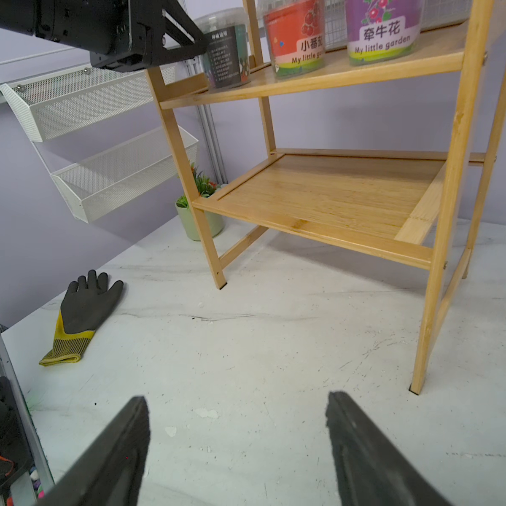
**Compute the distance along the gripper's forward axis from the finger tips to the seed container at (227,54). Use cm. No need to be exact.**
It's 32cm.

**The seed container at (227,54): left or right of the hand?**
My answer: left.

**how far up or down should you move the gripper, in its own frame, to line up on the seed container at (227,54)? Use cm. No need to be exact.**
It's 13cm up in the gripper's frame.

